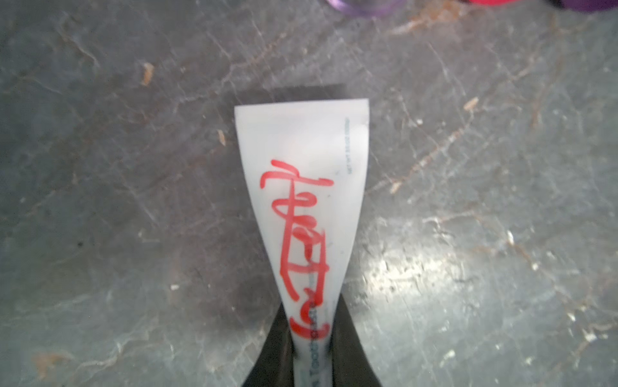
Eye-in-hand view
Question: Depth to the point at (510,248), please. (Unit: centimetres) Roughly is fine.
Answer: 10

Question: which of the point at (261,149) and the point at (508,359) does the camera see from farther away
Answer: point at (508,359)

Question: which of the point at (294,342) and the point at (560,84) does the camera see from farther away
Answer: point at (560,84)

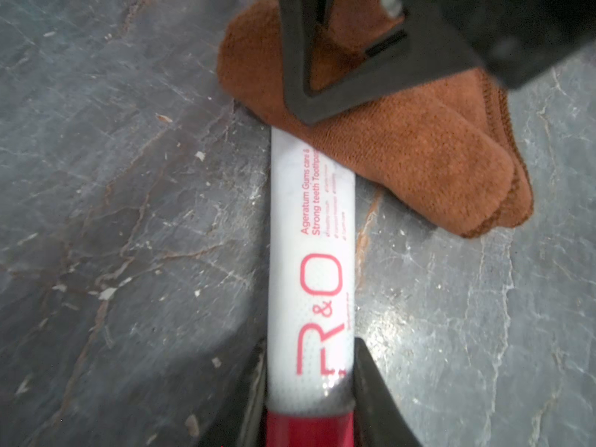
Question: Depth to the point at (95,31), please. (Unit: centimetres) Roughly is fine.
Answer: 13

Question: which of the point at (261,269) and the point at (483,275) does the camera see from farther away
Answer: point at (483,275)

Question: which of the point at (240,303) and the point at (585,81) does the camera see from farther away
Answer: point at (585,81)

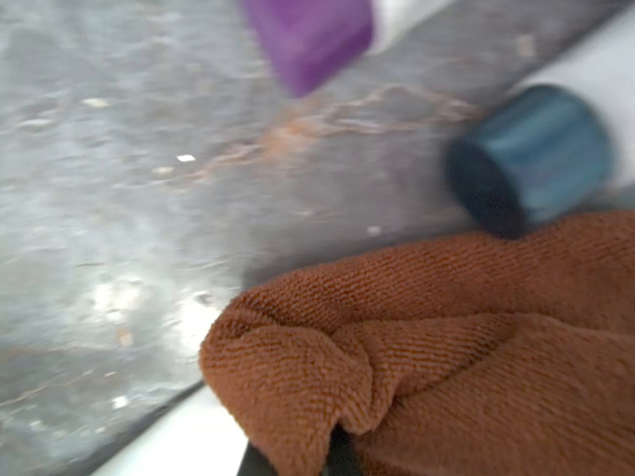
Question: Depth to the point at (465,64), please. (Unit: centimetres) Roughly is fine.
Answer: 9

